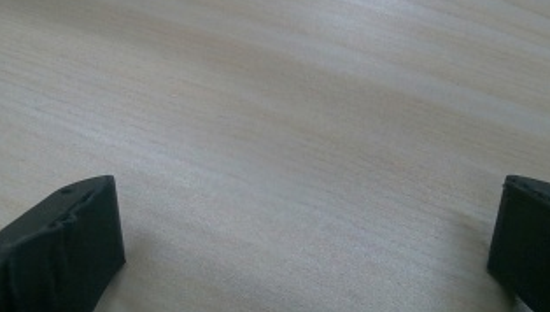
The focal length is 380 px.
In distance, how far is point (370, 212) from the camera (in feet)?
0.356

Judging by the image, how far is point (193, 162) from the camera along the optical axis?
115mm

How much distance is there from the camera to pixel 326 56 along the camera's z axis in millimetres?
133

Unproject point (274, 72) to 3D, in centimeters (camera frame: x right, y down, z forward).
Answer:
(0.0, -2.8, 13.0)

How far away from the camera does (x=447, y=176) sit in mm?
114

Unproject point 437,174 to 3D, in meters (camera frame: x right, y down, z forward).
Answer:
(0.048, 0.006, 0.114)

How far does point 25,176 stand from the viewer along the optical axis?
11.2cm

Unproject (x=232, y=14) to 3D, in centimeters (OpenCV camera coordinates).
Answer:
(-1.6, -5.2, 14.1)

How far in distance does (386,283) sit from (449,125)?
0.179ft

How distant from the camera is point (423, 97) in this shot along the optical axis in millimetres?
126

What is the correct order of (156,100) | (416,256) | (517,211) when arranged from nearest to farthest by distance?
1. (517,211)
2. (416,256)
3. (156,100)

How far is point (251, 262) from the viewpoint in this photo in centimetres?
10.2

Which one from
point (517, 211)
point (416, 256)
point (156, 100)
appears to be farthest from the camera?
point (156, 100)

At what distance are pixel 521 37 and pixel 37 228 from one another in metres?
0.157

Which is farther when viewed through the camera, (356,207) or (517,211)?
(356,207)

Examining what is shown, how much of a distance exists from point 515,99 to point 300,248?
0.285 ft

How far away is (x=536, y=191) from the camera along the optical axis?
0.073 meters

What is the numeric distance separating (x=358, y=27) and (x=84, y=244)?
0.114 metres

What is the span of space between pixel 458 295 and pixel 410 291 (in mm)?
12

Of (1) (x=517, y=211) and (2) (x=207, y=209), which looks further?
(2) (x=207, y=209)

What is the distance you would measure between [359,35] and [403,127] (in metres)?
0.039

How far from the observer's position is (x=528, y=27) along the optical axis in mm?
139

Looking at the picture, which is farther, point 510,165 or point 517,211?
point 510,165
